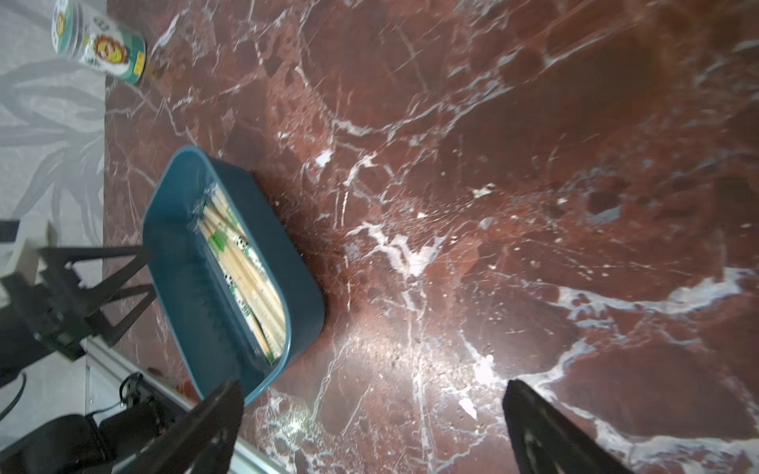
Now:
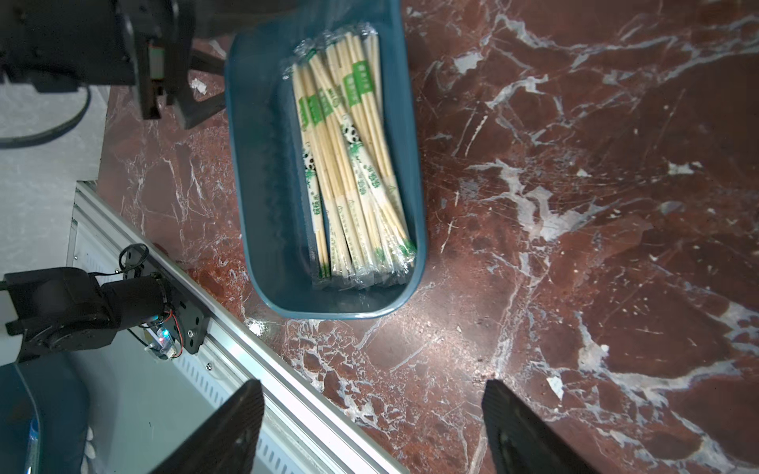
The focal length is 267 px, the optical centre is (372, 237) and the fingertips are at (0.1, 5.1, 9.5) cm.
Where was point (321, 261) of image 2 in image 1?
[264, 352]
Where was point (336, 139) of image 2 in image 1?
[237, 252]
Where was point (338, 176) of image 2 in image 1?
[247, 277]
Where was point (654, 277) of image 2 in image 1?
[499, 283]
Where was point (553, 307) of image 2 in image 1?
[440, 332]
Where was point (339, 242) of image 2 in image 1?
[266, 328]
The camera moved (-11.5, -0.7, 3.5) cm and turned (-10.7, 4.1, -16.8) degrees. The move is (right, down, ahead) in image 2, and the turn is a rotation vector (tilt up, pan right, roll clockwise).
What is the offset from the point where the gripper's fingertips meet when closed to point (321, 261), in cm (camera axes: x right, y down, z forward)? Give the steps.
Match in image 1: (264, 352)
Lens distortion: small
Without the rotation = (264, 352) rotated by (10.7, -4.1, 16.8) degrees = (226, 263)
Parallax in x = 226 - 321 = -95 px
Pixels from centre = 226 - 372 = -146 px
Depth = (focal length * move right - pixels from centre * move ahead) / parallax = (267 * (-11.5) - (-146) * 3.5) / (-95) = (-3070.5 - (-511)) / (-95) = -2559.5 / (-95) = 26.9 cm
Right of the camera ~ -5.1 cm
Down from the camera ~ 2.2 cm
From the fingertips = (right, down, depth) - fingertips = (-5.1, 2.2, 26.9) - (0.1, 5.1, 9.5) = (-5.2, -2.9, 17.4) cm
Between the fingers? no
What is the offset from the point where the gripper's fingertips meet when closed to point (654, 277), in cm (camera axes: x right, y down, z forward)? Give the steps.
Match in image 1: (499, 283)
Lens distortion: small
Without the rotation = (499, 283) rotated by (10.7, -4.1, 16.8) degrees = (463, 263)
Parallax in x = 463 - 654 = -191 px
Pixels from centre = 463 - 372 = 91 px
Depth = (focal length * move right - pixels from centre * move ahead) / parallax = (267 * (-11.5) - 91 * 3.5) / (-191) = (-3070.5 - 318.5) / (-191) = -3389 / (-191) = 17.7 cm
Right of the camera ~ 18.8 cm
Down from the camera ~ 2.4 cm
From the fingertips = (right, down, depth) - fingertips = (18.8, 2.4, 17.7) - (0.1, 5.1, 9.5) = (18.7, -2.7, 8.2) cm
Between the fingers? no
